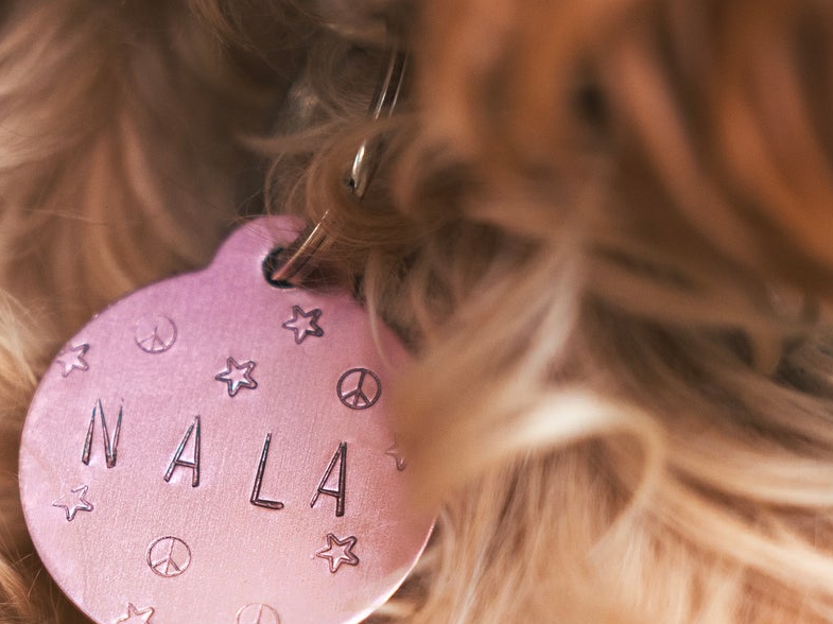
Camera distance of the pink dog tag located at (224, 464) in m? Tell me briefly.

Looks like 0.167 m.

